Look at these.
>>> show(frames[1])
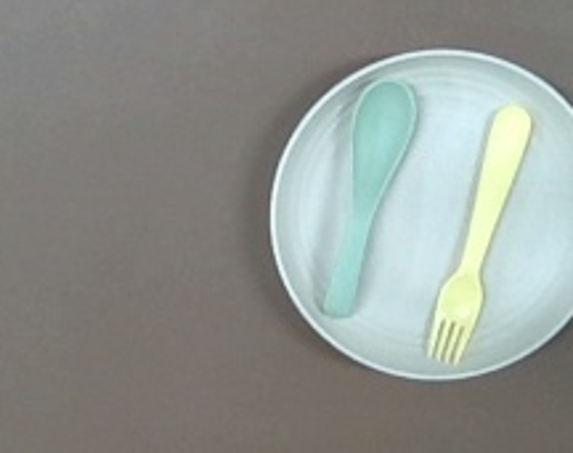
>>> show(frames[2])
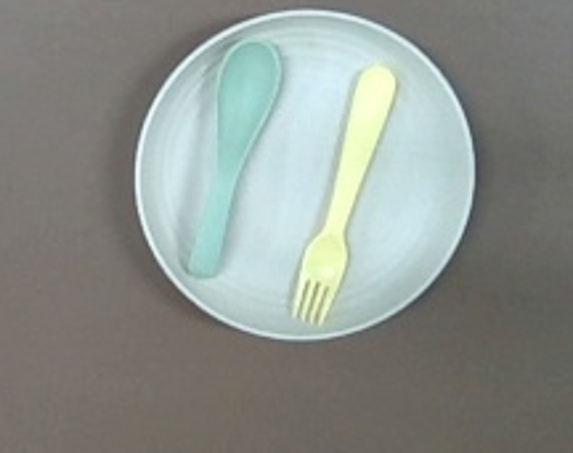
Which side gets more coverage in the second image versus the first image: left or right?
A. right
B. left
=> A
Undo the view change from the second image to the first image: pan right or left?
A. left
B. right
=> B
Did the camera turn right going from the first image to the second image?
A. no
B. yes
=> B
